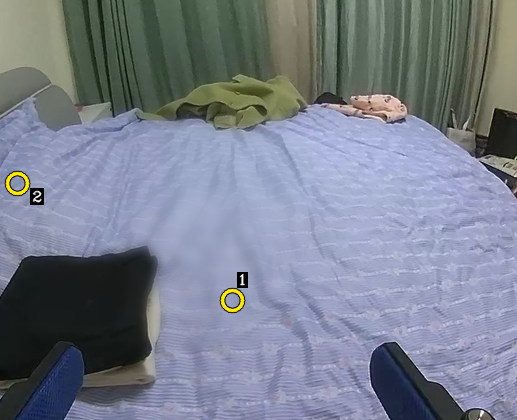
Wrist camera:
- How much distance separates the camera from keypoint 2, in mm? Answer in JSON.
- {"answer_mm": 819}
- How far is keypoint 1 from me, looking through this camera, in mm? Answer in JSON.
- {"answer_mm": 647}
